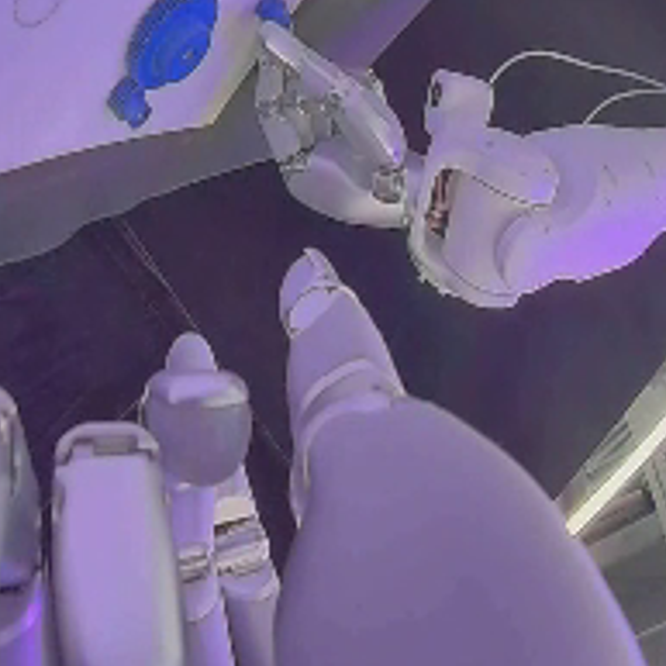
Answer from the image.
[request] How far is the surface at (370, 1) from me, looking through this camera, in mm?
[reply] Roughly 503 mm from the viewpoint.
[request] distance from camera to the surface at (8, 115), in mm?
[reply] Approximately 191 mm.
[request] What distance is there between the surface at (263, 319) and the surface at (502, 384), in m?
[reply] Somewhere around 0.626 m.
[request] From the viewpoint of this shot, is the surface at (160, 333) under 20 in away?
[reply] No.
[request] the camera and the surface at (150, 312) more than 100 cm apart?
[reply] No.
